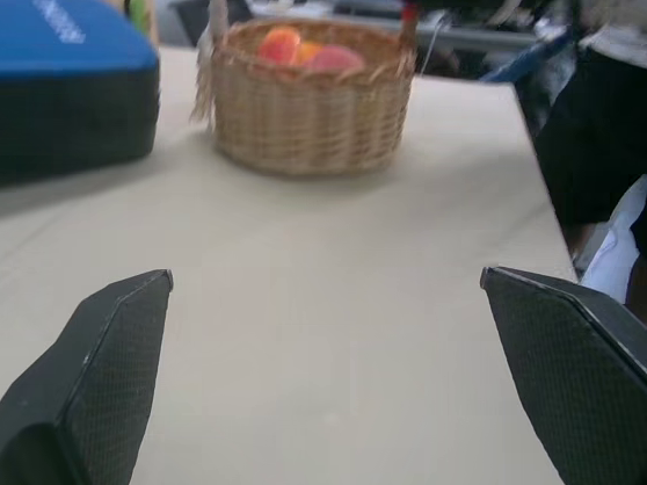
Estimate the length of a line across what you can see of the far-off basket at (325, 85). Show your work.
Real size ≈ 19.7 cm
Edge pixels: (199, 61), (408, 101)
Size in pixels = sqrt((408 - 199)^2 + (101 - 61)^2) = 213 px
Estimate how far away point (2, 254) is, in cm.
30.5
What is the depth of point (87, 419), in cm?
6.1
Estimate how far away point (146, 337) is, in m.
0.09
